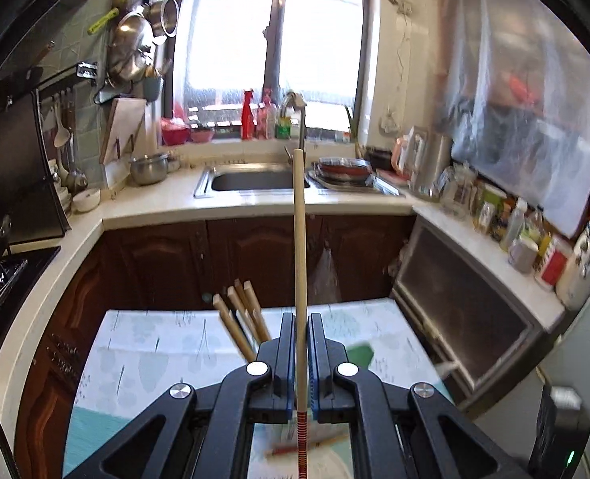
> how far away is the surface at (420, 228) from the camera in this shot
~82.9 cm
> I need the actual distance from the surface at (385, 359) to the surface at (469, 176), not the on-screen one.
~74.6 cm
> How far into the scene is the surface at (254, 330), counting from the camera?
~19.5 cm
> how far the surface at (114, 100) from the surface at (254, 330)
~86.3 cm
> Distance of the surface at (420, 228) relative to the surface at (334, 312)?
~54.3 cm
